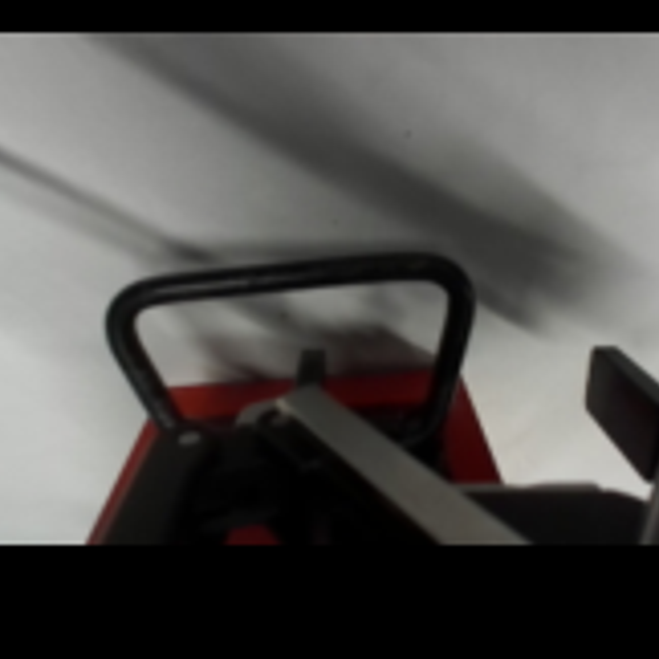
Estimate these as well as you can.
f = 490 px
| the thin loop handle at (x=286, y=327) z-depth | 0.180 m |
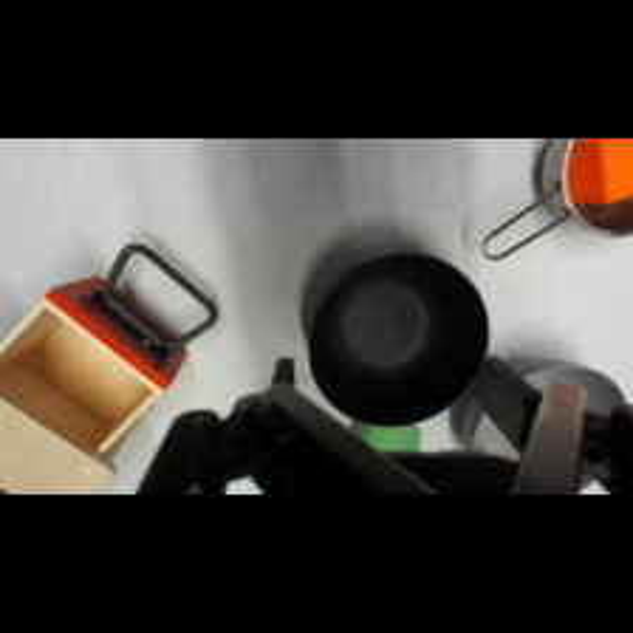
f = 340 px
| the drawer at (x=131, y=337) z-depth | 0.307 m |
